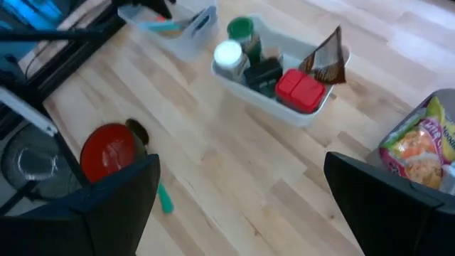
[request] After a 0.4 meters push forward along its pointing axis, is the end effector still shy of the red box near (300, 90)? Answer yes or no.
[reply] No
[request] After a 0.42 meters push forward along its pointing axis, is the end effector still shy of the red bowl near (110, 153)? Answer yes or no.
[reply] No
[request] After a 0.6 meters push forward along its pointing axis, is the end effector still shy of the white bin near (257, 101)? Answer yes or no.
[reply] No
[request] After a 0.41 meters push forward along its pointing axis, is the end effector still shy of the brown packet? Answer yes or no.
[reply] No
[request] Is my end effector aligned on the white bin inside 0.031 meters? Answer yes or no.
[reply] No
[request] How much should the hand move in the plane normal to the approach direction to point right at the brown packet? In metres, please. Round it.
[reply] Go 0.14 meters right and 0.03 meters up.
[request] Please report the left/right offset of the red box from the gripper. In metres, please. Round it.
[reply] 0.10 meters right or so.
[request] How far is the red bowl laterally from where the fingertips are? In metres, please. Round it.
[reply] Should be 0.23 meters left.
